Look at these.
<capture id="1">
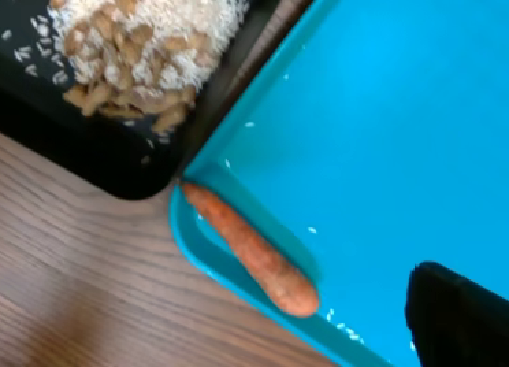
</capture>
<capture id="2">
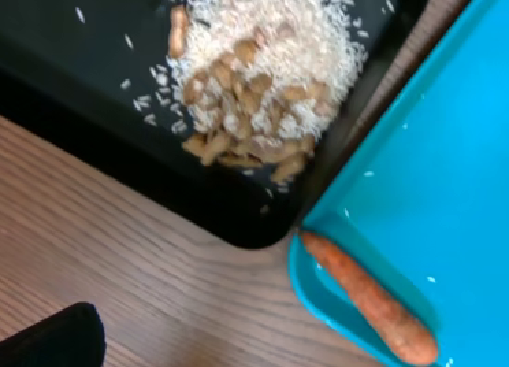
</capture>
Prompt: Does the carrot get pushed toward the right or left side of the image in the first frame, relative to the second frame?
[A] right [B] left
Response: B

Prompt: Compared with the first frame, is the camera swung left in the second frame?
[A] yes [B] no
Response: A

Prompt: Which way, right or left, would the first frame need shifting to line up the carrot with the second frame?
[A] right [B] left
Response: A

